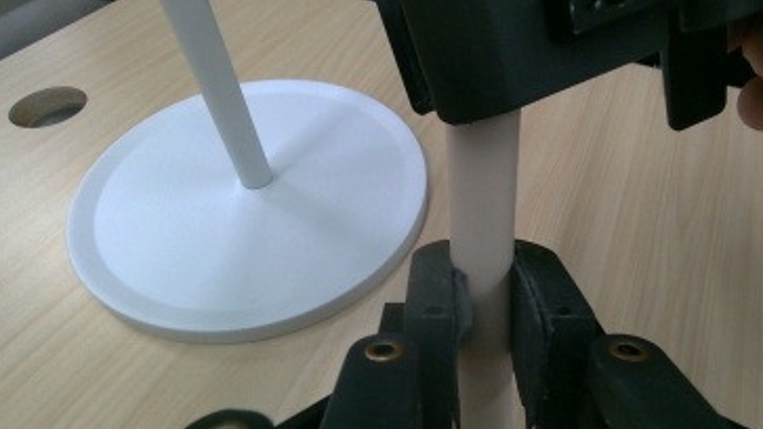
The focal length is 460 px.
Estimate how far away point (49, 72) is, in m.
0.36
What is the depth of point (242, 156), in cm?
25.8
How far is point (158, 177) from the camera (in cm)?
28.0
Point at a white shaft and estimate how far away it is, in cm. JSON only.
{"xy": [228, 110], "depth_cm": 23.4}
